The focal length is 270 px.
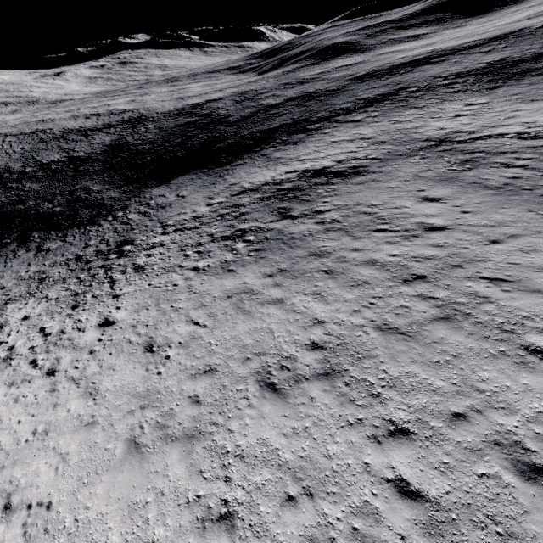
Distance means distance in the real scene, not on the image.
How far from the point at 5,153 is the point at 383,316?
88283 mm

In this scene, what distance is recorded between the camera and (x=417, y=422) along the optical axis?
20.5ft

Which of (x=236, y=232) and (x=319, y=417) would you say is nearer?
(x=319, y=417)

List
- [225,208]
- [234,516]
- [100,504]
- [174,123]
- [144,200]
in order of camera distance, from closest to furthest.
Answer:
[234,516], [100,504], [225,208], [144,200], [174,123]

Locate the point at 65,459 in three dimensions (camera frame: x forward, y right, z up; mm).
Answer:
(8086, -6128, -5597)

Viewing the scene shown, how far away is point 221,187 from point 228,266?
671 inches

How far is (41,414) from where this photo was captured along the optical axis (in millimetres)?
10086

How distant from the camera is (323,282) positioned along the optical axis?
11547 mm

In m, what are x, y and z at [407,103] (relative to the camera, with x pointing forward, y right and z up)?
(30.59, 15.34, 18.98)

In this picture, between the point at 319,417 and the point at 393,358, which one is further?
the point at 393,358

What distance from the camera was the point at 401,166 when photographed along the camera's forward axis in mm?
18828

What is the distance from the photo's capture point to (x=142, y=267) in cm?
1981

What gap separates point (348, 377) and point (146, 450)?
6007mm

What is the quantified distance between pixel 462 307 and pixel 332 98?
43.7 meters

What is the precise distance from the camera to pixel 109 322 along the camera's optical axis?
14.5 meters

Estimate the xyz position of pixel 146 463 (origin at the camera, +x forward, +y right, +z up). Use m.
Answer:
(7.25, -3.34, -5.13)

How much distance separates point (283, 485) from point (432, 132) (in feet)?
85.3

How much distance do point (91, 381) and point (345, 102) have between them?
43524mm

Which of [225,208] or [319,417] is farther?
[225,208]

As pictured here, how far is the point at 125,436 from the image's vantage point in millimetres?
8164

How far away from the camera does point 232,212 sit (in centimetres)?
2264

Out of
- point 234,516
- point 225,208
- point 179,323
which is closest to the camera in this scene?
point 234,516

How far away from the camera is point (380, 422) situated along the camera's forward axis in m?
6.44
